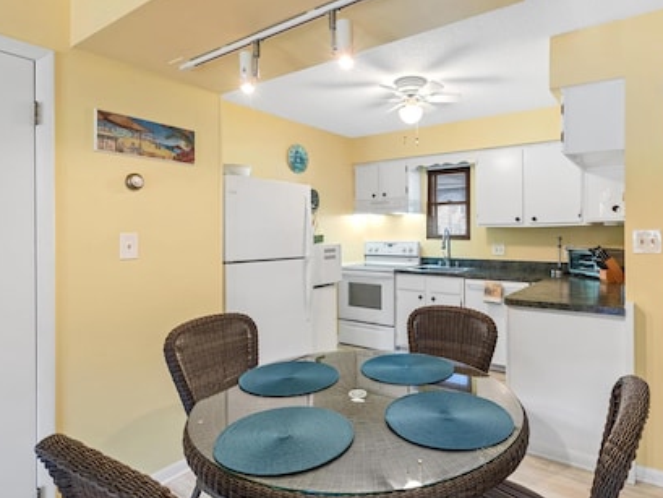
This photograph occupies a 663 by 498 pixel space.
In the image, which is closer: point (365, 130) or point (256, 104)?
point (256, 104)

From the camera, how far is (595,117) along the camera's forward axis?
2.23 metres

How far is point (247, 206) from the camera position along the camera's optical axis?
2.80 m

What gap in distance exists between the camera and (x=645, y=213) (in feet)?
6.86

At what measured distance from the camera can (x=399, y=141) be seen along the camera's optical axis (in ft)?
15.5

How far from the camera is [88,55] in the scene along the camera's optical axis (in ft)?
6.69

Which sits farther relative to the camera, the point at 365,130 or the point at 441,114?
the point at 365,130

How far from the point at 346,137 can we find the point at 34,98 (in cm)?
355

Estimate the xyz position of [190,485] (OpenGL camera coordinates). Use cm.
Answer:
(-74, -126, -238)

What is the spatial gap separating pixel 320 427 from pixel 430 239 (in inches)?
153

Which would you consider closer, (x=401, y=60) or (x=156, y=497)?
(x=156, y=497)

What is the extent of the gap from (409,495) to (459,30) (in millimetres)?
2264

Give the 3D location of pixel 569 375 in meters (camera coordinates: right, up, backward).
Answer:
(1.37, -0.72, -2.31)

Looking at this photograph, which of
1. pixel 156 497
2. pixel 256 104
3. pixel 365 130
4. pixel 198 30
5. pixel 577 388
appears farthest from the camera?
pixel 365 130

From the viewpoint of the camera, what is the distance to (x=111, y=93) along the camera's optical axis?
83.9 inches

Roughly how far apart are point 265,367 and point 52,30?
1743mm

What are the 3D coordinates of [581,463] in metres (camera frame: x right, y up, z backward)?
(1.42, -1.20, -2.31)

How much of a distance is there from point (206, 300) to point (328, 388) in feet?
4.18

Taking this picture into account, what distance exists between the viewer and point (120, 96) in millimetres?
2170

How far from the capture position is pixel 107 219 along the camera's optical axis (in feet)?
7.04

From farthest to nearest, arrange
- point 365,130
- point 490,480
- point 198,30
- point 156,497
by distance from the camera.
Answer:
point 365,130
point 198,30
point 490,480
point 156,497

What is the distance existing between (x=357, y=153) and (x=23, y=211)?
375 centimetres

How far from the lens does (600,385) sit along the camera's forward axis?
86.6 inches
